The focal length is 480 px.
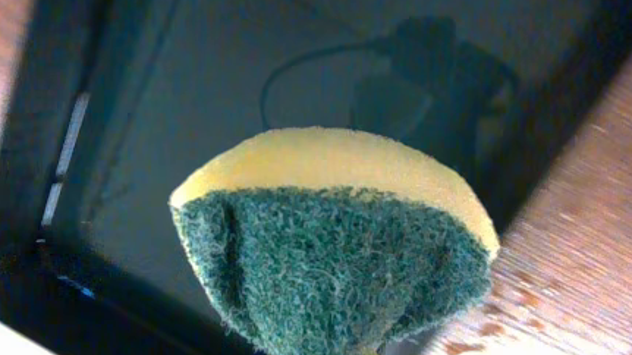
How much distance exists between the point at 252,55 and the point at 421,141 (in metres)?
0.078

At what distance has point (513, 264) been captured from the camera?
0.666ft

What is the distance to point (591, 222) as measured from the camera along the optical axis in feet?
0.630

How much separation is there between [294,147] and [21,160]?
0.173 meters

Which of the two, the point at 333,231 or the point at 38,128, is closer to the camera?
the point at 333,231

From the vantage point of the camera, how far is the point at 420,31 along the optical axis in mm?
183

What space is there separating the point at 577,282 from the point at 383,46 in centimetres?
12.8

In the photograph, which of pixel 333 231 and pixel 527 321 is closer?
pixel 333 231

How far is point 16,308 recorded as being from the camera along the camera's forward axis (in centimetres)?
21.9

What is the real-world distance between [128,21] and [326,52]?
0.286 feet

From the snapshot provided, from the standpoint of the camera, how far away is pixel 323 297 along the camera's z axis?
7.1 centimetres

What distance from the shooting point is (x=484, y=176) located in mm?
191

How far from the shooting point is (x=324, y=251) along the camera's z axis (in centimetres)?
7.0

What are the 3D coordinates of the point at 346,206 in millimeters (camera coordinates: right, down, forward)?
(4, 4, 68)

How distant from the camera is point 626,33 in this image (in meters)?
0.149

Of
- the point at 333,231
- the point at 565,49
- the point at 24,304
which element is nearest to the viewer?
the point at 333,231

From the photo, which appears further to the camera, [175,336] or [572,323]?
[175,336]

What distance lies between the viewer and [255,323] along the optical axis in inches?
2.99

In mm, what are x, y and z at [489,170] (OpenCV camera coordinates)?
(69, -3, 189)

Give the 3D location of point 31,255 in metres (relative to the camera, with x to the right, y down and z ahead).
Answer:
(-0.142, 0.039, 0.236)

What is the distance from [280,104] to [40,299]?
0.151 meters

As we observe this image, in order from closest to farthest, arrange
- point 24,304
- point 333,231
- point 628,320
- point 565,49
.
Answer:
1. point 333,231
2. point 565,49
3. point 628,320
4. point 24,304
